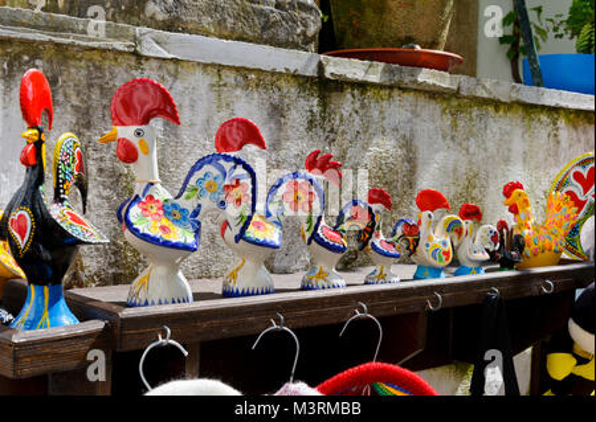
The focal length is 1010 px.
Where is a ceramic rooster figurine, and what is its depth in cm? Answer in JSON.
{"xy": [150, 195], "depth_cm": 135.4}
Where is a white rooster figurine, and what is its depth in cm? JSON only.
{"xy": [429, 236], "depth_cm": 167.5}
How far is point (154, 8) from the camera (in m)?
1.660
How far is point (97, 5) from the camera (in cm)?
161.8
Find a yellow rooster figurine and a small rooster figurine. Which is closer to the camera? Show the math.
Yellow rooster figurine: at (545, 232), depth ~ 185.4 cm
Small rooster figurine: at (311, 217), depth ~ 150.1 cm
Compare the depths: 150.1 < 185.4
Answer: small rooster figurine
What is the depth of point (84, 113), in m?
1.543
